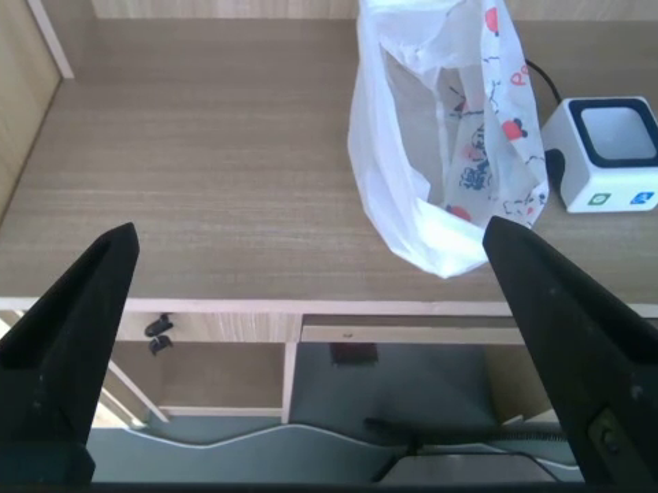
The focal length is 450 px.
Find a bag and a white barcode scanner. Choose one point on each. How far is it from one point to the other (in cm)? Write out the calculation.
Bag: pixel (446, 137), depth ~ 53.0 cm
White barcode scanner: pixel (613, 166), depth ~ 44.0 cm
Difference in the image plane ~ 14.0 cm
Depth difference = 53.0 - 44.0 = 9.0 cm
Total distance = sqrt(difference in the image plane**2 + depth difference**2) = sqrt(14.0**2 + 9.0**2) = 16.6 cm
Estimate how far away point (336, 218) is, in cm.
47.2
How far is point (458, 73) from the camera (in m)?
0.550
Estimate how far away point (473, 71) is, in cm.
50.8
